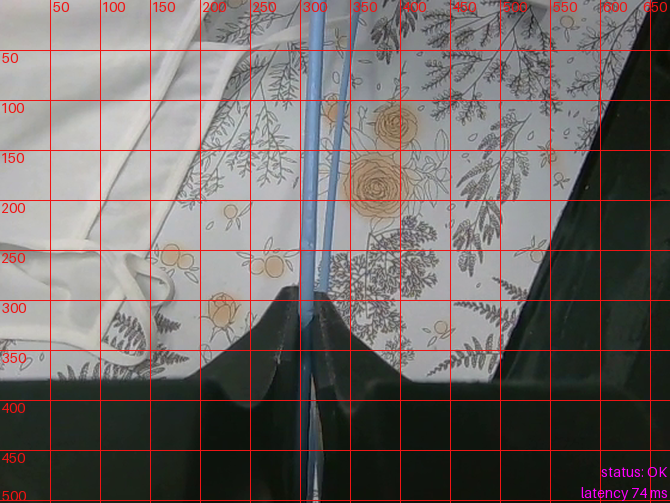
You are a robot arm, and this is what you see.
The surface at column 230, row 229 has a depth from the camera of 27.5 centimeters.
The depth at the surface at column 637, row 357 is 28.1 centimeters.
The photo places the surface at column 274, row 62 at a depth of 29.4 centimeters.
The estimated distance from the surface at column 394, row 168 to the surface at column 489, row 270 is 8.3 centimeters.
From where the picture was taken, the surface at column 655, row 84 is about 31.2 centimeters away.
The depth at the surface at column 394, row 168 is 28.9 centimeters.
